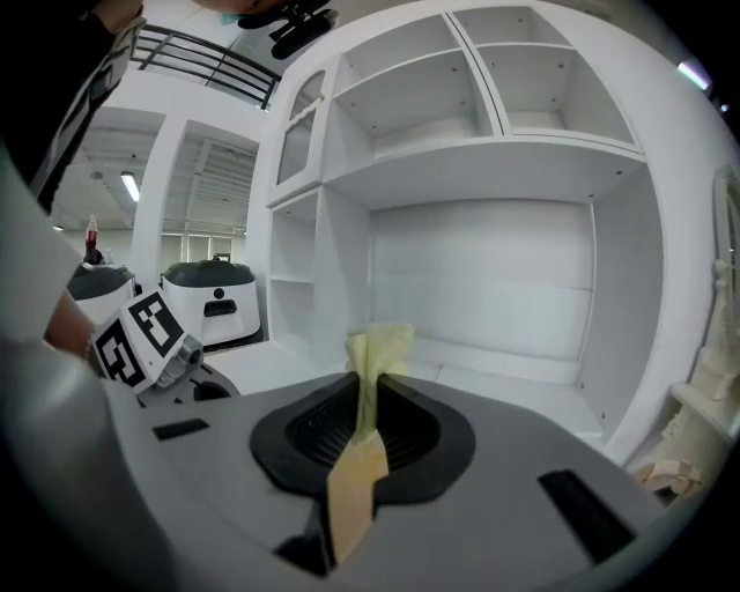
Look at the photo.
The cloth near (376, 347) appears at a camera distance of 106 mm.
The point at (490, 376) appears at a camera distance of 392 mm.
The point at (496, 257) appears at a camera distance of 418 mm.
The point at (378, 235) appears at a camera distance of 625 mm.
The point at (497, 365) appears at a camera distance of 398 mm.
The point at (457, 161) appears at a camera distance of 273 mm.
